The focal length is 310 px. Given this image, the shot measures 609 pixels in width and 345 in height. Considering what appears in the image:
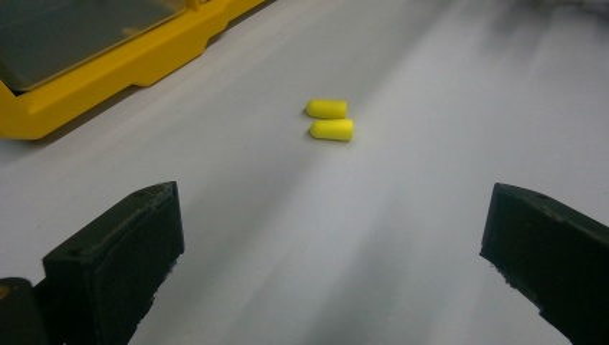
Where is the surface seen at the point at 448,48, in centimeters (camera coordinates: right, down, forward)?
(12.0, -10.4, 25.9)

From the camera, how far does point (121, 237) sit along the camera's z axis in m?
0.061

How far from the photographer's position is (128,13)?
18.4 centimetres

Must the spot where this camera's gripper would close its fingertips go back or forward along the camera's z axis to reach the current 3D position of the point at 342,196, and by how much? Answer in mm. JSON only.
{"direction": "forward", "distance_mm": 55}

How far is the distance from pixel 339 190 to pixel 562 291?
4.38 inches

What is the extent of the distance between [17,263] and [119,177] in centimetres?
5.5

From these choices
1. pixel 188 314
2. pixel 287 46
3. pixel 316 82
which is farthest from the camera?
pixel 287 46

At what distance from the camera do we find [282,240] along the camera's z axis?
152 millimetres

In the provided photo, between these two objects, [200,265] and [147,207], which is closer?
[147,207]

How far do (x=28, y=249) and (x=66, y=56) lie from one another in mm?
101

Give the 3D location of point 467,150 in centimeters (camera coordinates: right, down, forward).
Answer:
(10.2, -1.4, 19.5)

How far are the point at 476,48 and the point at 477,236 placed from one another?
0.180 m

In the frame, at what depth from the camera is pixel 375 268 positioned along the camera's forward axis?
0.148m

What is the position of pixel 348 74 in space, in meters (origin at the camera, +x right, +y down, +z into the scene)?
(0.032, -0.073, 0.229)

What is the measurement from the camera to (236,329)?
128 mm

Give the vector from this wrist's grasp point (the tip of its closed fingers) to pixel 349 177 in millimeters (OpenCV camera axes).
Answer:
(16, -5, 63)

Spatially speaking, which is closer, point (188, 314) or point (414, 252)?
point (188, 314)

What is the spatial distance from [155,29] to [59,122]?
0.082 metres

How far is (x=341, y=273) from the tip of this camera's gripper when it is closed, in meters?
0.051

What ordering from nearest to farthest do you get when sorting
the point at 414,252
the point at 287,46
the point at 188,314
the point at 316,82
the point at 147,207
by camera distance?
the point at 147,207, the point at 188,314, the point at 414,252, the point at 316,82, the point at 287,46

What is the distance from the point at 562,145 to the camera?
0.666 feet

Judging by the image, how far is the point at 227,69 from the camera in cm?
22.2

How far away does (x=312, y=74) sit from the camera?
0.226 m

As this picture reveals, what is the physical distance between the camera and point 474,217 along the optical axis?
167mm

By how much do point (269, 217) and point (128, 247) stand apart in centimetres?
9.7

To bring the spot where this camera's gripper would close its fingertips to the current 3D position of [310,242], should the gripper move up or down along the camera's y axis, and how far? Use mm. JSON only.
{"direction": "down", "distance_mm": 27}

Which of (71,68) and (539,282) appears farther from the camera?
(71,68)
